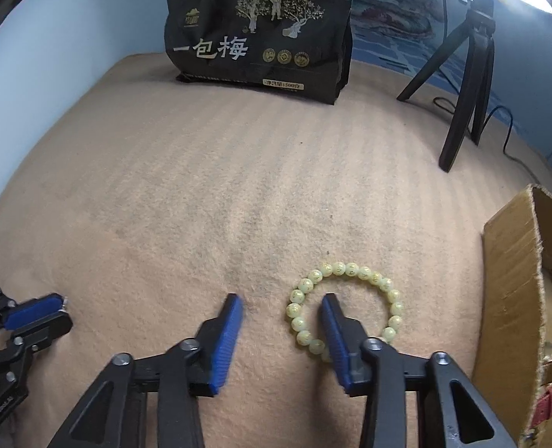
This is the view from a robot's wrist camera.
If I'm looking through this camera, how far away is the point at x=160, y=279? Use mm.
That's 122 mm.
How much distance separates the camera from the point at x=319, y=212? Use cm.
14.6 cm from the camera.
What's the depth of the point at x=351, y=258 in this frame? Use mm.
I'd estimate 129 mm.
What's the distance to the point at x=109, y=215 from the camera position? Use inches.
I'd estimate 5.8 in.
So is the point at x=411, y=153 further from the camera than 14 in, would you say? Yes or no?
no
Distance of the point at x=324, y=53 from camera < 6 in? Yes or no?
no
